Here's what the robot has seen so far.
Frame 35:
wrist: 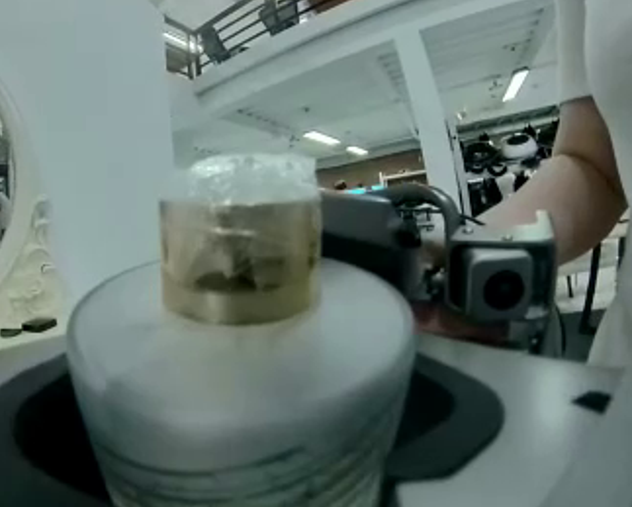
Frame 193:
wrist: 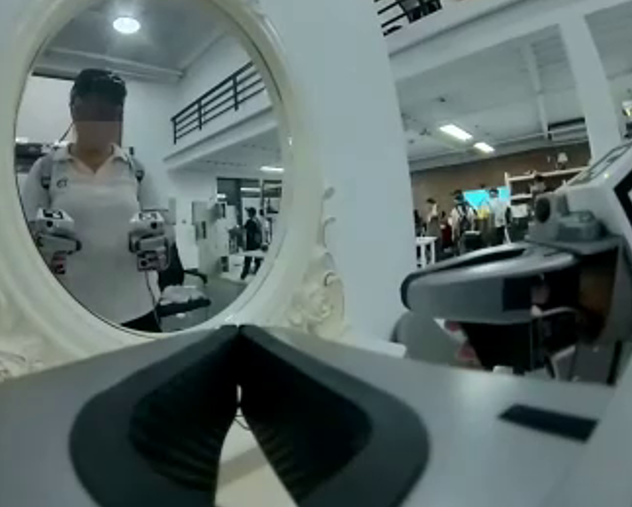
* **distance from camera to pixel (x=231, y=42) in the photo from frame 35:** 2.91m
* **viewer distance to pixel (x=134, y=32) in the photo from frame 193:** 0.29m
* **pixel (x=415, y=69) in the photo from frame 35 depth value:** 2.03m
